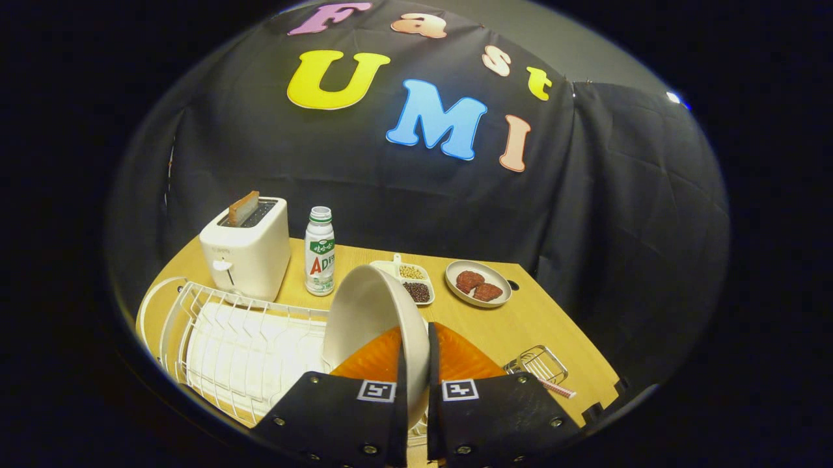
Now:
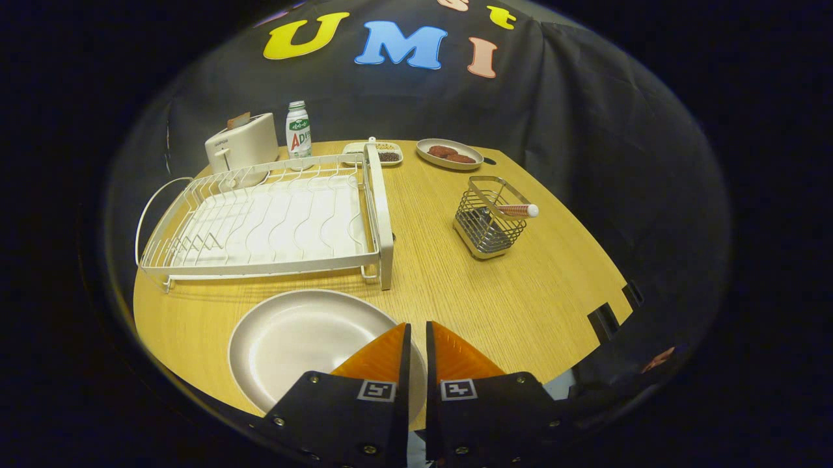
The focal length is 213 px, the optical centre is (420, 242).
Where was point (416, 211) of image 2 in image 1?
hidden
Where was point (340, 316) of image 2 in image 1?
out of view
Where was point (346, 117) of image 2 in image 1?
[367, 212]
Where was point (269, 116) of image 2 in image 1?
[283, 207]
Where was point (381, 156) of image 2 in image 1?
[411, 290]
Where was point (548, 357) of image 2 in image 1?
out of view
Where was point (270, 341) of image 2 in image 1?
out of view
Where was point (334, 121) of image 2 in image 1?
[354, 217]
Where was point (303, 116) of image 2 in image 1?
[328, 234]
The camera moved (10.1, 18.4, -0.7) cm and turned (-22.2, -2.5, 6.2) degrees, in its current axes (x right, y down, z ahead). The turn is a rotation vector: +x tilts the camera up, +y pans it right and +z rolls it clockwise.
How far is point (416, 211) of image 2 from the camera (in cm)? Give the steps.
Same point in image 1: hidden, so can't triangulate
Depth: about 39.8 cm
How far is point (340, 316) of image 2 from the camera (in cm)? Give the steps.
Same point in image 1: out of view, so can't triangulate
Depth: about 19.9 cm
